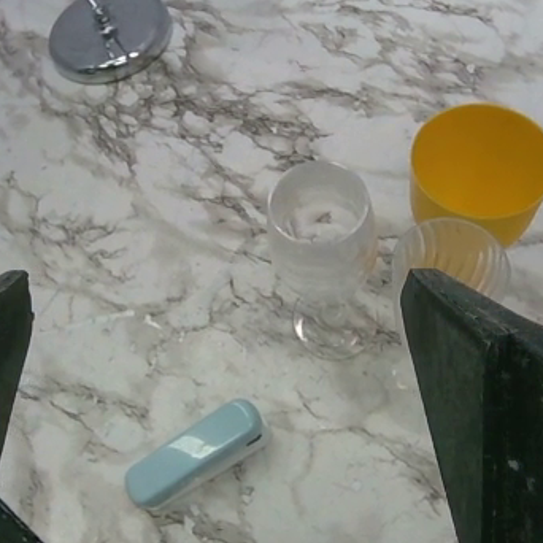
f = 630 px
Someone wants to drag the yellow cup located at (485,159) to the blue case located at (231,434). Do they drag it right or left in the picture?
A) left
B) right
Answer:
A
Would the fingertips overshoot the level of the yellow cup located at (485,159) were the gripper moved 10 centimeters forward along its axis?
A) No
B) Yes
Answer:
A
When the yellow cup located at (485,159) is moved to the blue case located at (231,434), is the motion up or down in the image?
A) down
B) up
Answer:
A
